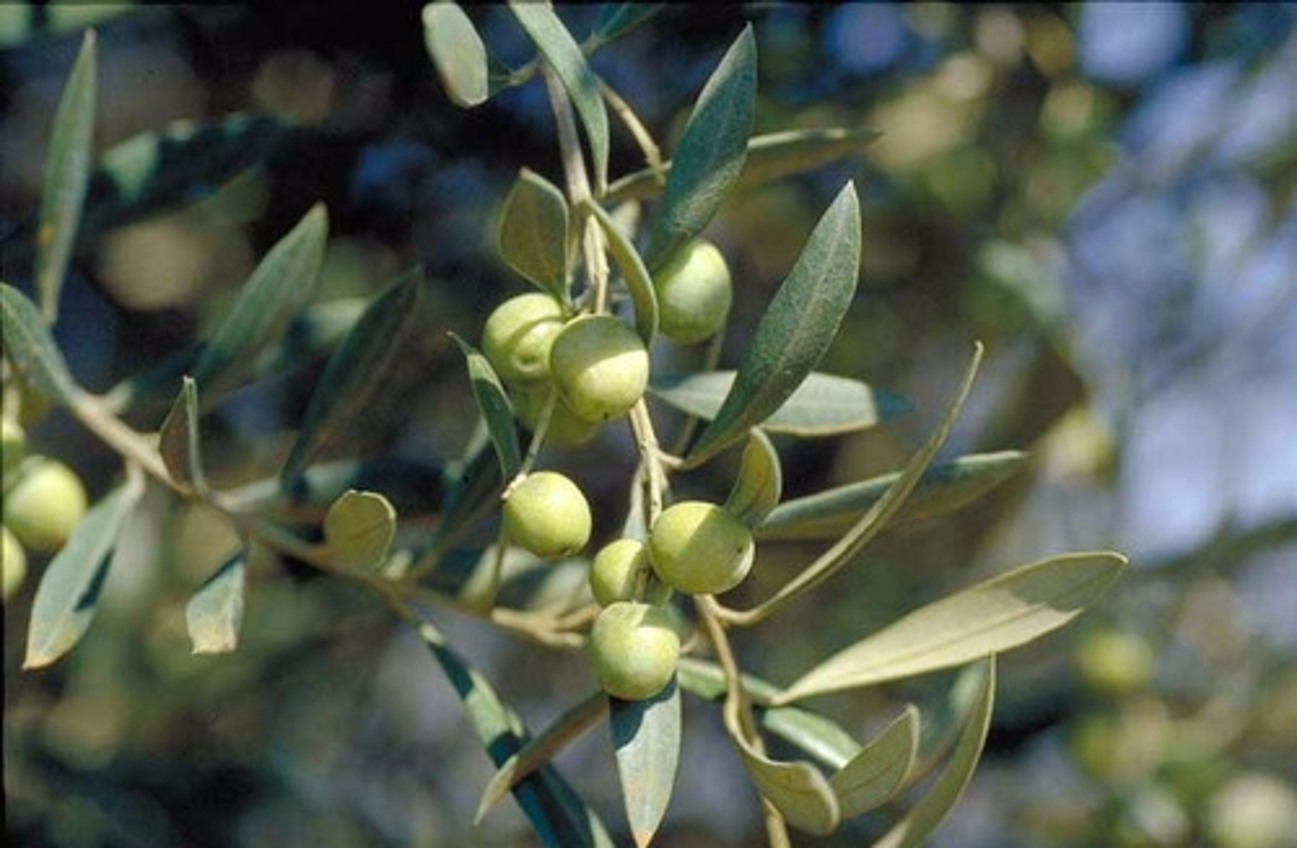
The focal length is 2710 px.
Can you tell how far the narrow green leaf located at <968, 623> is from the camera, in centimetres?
44.6 centimetres
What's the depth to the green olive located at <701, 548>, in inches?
15.9 inches
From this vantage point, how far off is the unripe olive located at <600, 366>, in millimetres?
411 millimetres
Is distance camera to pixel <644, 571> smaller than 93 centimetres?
yes
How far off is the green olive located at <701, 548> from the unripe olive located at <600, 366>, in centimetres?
3.2 centimetres
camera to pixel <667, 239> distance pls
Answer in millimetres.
432 millimetres
